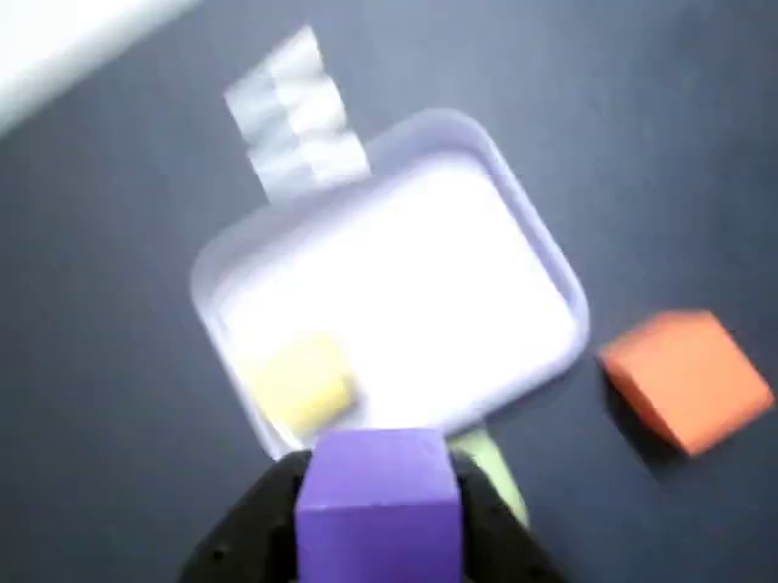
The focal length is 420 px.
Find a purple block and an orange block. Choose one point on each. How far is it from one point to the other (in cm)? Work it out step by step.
Purple block: at (379, 498), depth ≈ 8.1 cm
Orange block: at (687, 378), depth ≈ 12.9 cm
Difference in the image plane ≈ 9.4 cm
Depth difference = 12.9 - 8.1 = 4.8 cm
Total distance = √(difference in the image plane² + depth difference²) = √(9.4² + 4.8²) = 10.6 cm
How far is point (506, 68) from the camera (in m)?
0.164
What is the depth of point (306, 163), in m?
0.171
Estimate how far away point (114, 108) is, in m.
0.181
